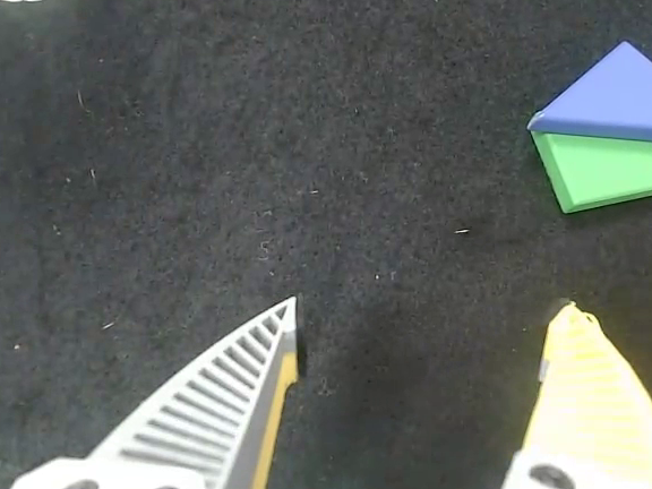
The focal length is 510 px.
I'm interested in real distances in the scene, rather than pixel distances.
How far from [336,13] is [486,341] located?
0.128 metres

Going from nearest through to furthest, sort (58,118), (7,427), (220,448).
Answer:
(220,448), (7,427), (58,118)

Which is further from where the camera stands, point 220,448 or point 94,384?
point 94,384

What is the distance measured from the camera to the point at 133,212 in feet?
0.552

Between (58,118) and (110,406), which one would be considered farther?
(58,118)

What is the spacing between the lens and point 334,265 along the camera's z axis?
0.164 metres

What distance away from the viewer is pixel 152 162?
0.567ft

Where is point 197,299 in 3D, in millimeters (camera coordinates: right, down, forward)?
(-40, 17, 161)

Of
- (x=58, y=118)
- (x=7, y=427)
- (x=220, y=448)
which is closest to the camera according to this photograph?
(x=220, y=448)

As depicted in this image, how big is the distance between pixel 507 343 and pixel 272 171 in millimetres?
93

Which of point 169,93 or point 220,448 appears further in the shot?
point 169,93

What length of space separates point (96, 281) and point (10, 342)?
0.030 metres

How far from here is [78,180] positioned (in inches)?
6.72

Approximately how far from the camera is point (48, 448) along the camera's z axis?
0.491 ft

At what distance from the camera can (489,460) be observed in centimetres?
15.1

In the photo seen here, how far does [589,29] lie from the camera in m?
0.190

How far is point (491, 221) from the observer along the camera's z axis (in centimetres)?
16.9

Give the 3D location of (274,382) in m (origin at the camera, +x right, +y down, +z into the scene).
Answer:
(-0.010, 0.028, 0.106)

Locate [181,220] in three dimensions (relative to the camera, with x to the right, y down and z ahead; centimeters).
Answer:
(-4.7, -0.8, 16.8)

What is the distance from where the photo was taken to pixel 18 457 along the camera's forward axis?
5.87 inches

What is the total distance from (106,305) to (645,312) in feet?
0.550

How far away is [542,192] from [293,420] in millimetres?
109

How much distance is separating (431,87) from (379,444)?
0.120 metres
